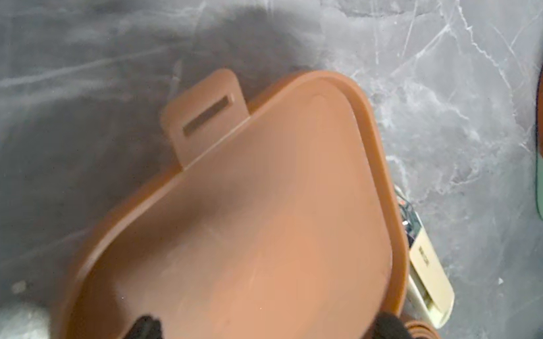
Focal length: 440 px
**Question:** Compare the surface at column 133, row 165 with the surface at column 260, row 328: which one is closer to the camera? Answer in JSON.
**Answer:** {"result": "surface at column 133, row 165"}

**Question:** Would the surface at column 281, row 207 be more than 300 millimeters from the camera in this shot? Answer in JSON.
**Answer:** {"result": false}

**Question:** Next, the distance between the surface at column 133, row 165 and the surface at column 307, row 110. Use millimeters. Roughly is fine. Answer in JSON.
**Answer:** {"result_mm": 54}

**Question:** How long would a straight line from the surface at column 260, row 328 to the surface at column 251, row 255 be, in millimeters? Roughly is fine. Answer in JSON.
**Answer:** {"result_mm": 22}

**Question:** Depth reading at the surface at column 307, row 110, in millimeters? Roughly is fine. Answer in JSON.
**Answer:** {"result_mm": 139}

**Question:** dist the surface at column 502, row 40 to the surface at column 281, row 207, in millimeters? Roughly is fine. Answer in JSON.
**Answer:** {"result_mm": 176}

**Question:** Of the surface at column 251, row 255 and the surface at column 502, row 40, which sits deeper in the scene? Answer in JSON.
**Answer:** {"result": "surface at column 502, row 40"}

